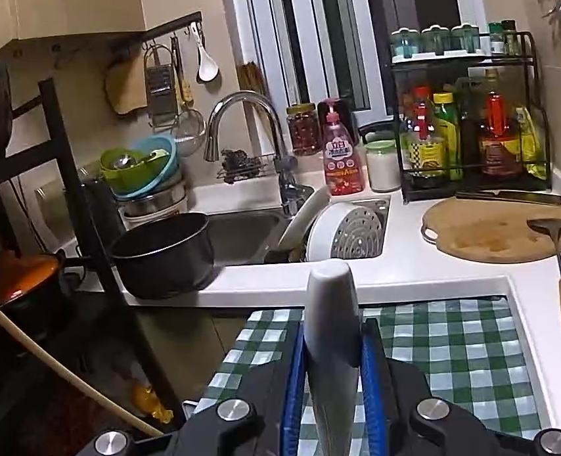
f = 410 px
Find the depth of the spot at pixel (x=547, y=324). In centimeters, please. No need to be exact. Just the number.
46
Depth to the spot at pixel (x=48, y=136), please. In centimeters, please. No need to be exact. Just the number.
109
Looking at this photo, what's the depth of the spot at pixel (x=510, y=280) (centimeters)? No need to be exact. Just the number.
59
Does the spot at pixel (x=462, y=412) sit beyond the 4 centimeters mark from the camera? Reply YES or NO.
YES.
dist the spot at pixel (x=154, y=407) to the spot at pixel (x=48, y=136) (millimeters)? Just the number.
858
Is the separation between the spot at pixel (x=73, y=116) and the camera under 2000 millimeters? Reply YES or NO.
YES.
